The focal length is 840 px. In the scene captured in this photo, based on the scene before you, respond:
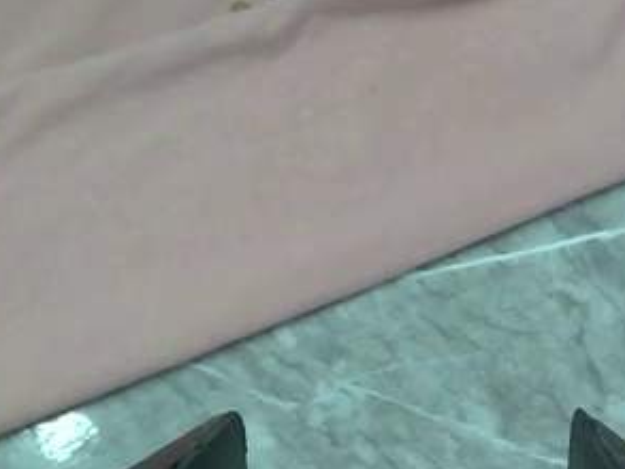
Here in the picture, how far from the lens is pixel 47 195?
0.33 meters

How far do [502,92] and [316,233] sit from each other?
9.4cm

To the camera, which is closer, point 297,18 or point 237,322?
point 237,322

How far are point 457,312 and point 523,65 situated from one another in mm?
105

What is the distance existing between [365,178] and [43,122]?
0.12 meters

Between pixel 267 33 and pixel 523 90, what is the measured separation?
0.340 ft

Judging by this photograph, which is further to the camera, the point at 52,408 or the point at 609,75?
the point at 609,75

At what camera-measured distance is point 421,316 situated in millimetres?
316

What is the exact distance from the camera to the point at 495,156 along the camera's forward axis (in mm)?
330

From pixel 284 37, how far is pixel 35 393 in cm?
16.5

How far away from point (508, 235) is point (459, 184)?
28mm

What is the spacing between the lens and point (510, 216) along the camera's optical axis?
324mm

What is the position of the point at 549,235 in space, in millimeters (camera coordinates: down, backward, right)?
(0, -322, 93)

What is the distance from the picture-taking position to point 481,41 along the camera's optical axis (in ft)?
1.12

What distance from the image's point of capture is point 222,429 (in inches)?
5.40

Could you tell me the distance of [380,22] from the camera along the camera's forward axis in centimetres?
34.5

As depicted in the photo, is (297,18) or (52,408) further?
(297,18)

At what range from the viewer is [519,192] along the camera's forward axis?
1.070 ft

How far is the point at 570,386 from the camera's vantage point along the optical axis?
30.7 cm

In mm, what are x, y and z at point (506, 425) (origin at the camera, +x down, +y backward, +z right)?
(72, -305, 73)

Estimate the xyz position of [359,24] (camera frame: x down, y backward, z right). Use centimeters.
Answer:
(-8.3, -34.5, 2.0)
